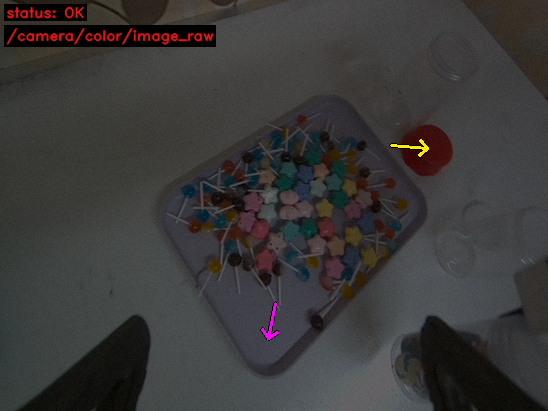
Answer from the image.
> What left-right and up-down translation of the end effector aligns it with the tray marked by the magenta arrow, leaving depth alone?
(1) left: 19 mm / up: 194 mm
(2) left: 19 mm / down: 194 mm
(2) left: 19 mm / down: 194 mm
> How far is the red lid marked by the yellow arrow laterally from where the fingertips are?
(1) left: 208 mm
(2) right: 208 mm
(2) right: 208 mm
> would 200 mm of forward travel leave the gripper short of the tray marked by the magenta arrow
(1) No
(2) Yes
(1) No
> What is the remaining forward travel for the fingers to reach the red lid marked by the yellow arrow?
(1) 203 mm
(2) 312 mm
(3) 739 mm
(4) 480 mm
(2) 312 mm
